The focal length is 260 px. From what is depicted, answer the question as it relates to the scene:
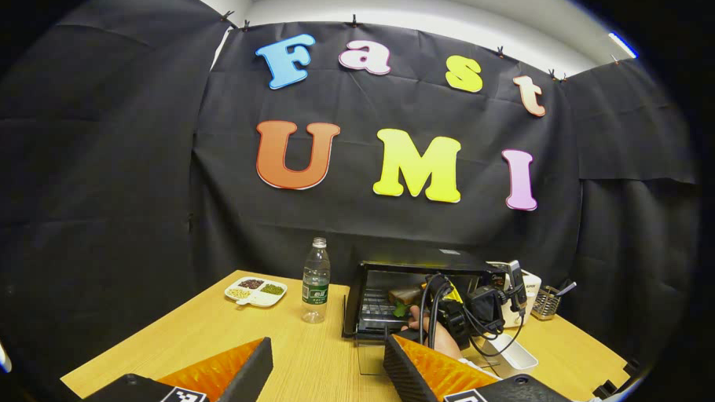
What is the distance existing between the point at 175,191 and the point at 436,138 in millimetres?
966

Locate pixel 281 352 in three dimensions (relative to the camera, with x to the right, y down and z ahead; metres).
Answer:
(-0.130, 0.298, 0.350)

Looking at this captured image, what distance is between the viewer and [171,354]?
24.9 centimetres

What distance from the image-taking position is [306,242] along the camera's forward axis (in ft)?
2.755

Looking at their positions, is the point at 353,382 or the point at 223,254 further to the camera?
the point at 223,254

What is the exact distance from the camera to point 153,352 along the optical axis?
0.767ft

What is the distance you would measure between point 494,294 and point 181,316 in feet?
2.000

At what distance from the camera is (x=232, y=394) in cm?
6.0

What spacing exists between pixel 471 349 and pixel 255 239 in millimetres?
769

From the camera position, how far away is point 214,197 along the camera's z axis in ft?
2.680

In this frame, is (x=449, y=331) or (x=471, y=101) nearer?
(x=449, y=331)

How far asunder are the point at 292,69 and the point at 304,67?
4.8 cm

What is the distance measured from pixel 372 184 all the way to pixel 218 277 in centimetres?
70.6

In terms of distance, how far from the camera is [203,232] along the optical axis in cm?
80.0

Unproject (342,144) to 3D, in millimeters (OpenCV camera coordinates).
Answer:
(-49, -232, 888)

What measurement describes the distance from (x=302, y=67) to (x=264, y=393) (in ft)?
3.776

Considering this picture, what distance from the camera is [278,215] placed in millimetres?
841

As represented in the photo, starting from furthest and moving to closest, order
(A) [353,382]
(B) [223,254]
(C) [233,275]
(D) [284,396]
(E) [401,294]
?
(B) [223,254] > (C) [233,275] > (E) [401,294] > (A) [353,382] > (D) [284,396]

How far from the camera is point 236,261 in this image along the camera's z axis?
834 millimetres

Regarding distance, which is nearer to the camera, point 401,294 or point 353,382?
point 353,382

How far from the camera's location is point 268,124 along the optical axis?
86.2 centimetres

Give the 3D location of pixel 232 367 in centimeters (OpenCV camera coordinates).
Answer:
(-5.9, 8.9, 8.3)

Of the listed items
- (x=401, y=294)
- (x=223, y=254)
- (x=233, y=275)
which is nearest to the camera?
(x=401, y=294)
